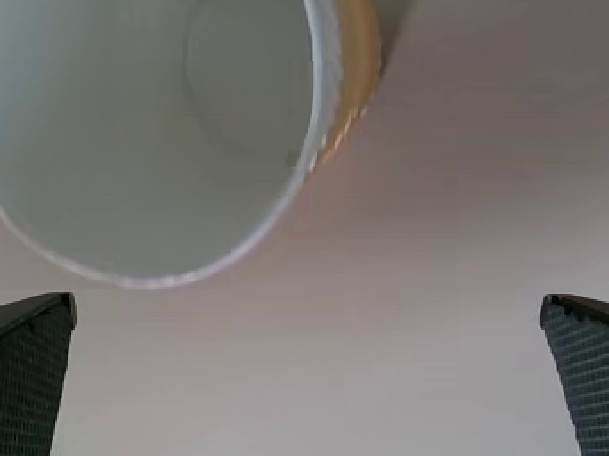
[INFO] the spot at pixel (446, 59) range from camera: 0.181 m
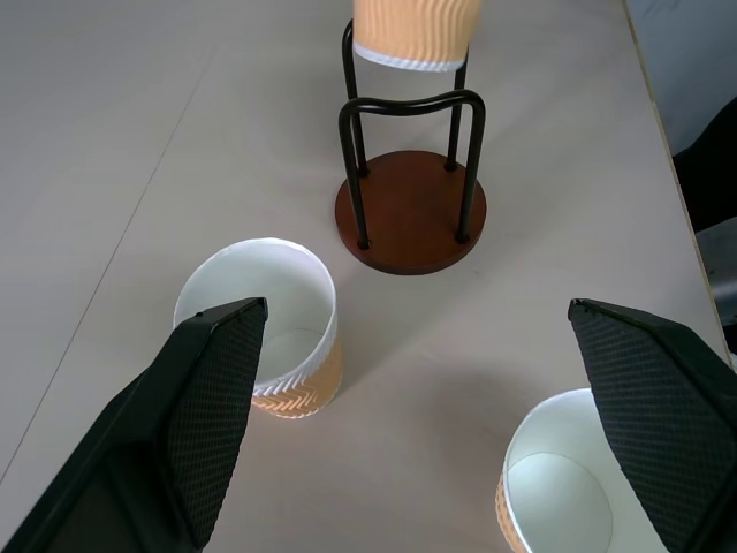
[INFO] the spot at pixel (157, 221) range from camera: 0.335 m
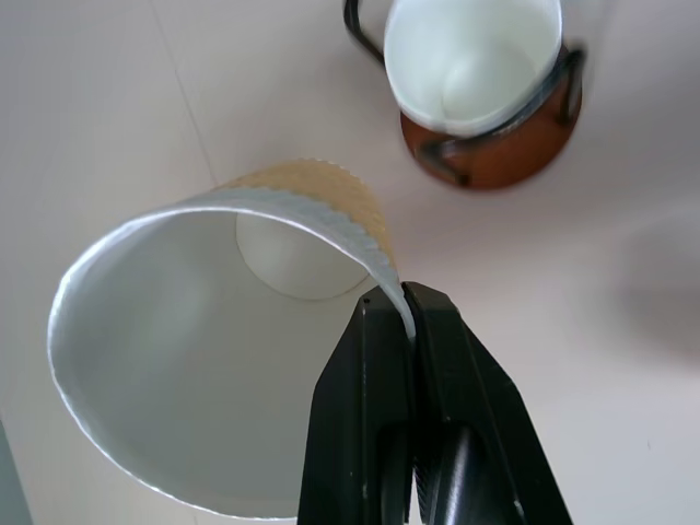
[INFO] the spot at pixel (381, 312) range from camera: 0.075 m
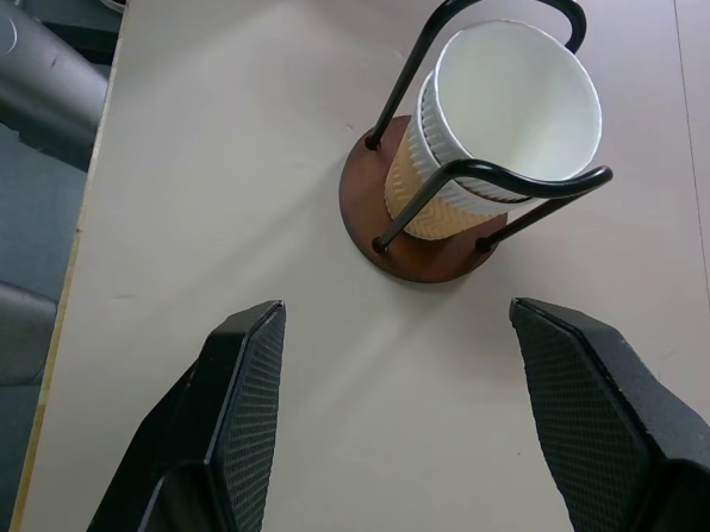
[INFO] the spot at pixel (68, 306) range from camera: 0.231 m
